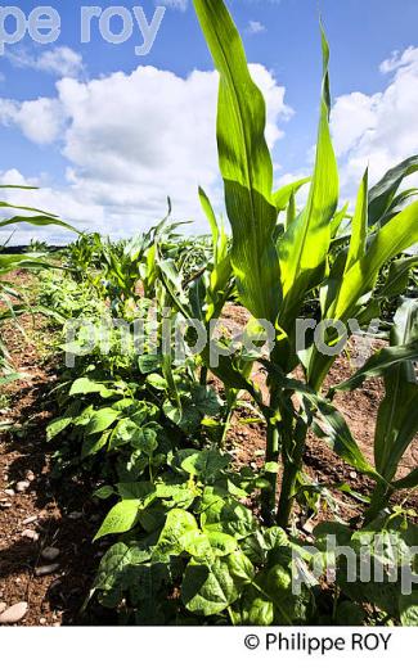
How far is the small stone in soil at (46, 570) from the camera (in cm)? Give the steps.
Endpoints: (34, 572), (58, 567)
True size ≈ 5.9 cm
Apparent size = sqrt((58 - 34)^2 + (572 - 567)^2) = 25 px
Focal length ≈ 390 px
Distance = focal length * true size / apparent size = 390 * 5.9 / 25 = 92.0 cm
